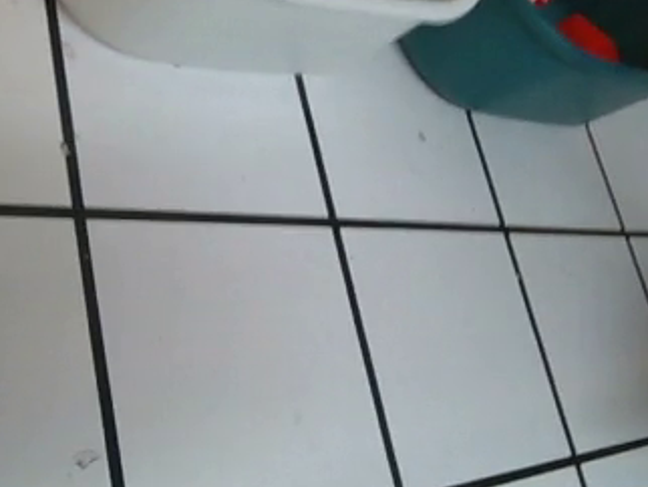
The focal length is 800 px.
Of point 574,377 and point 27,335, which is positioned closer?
point 27,335

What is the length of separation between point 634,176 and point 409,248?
0.654ft

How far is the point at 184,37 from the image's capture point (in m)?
0.249

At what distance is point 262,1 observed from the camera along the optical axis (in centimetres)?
22.9

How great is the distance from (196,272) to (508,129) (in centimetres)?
20.2

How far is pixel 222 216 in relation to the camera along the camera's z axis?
0.858 ft

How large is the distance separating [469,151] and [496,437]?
0.127m

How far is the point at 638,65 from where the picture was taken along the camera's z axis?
42.1 centimetres

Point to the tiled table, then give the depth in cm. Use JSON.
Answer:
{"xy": [210, 397], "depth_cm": 23.4}

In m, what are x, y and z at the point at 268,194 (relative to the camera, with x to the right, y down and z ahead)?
(-0.020, -0.017, 0.277)

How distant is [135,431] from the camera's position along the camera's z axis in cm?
21.5

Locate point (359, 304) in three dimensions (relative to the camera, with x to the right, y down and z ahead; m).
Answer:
(0.012, 0.022, 0.286)

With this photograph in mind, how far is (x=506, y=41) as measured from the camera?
31.8 centimetres

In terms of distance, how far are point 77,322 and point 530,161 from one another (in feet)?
0.822

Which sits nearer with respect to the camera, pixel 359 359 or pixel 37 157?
pixel 37 157

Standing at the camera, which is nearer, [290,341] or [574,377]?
[290,341]

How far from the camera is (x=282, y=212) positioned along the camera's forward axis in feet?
0.914

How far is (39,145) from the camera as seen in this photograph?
0.745 ft
